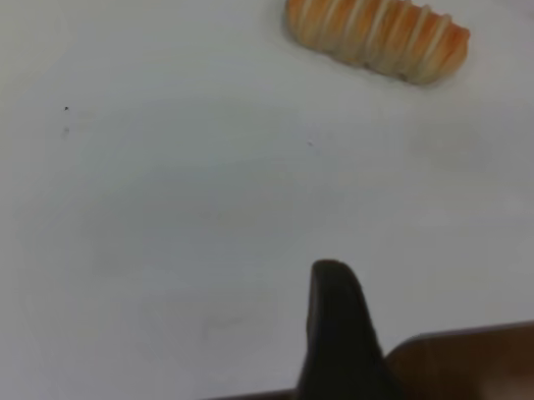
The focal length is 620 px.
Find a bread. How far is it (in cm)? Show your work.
Position in the image: (352, 22)
Edges: (286, 0), (463, 59)
Apparent size = √((463 - 286)² + (59 - 0)²) = 187 px
Real size ≈ 13.4 cm
Distance = focal length × real size / apparent size = 620 × 13.4 / 187 = 44.4 cm
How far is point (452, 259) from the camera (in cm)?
39.9
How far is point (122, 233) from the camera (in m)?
0.412
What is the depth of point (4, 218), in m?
0.419
